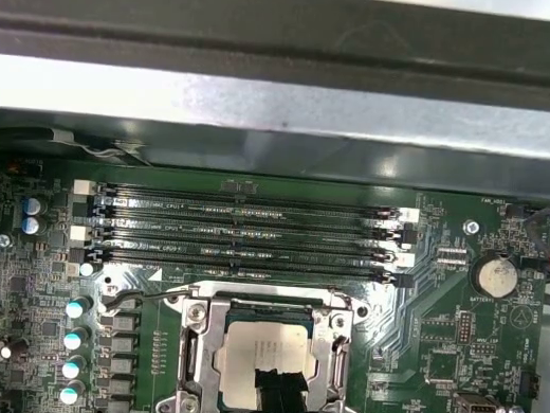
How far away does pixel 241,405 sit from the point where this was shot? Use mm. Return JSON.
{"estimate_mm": 197}
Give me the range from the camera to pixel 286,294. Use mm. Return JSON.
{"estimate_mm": 206}
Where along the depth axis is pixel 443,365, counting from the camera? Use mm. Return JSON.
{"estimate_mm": 217}
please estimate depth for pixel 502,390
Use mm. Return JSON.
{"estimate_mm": 220}
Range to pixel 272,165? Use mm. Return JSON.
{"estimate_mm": 174}
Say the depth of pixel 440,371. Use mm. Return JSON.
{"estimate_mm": 217}
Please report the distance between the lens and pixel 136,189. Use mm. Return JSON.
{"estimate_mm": 200}
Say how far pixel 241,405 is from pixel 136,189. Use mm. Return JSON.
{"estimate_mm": 117}
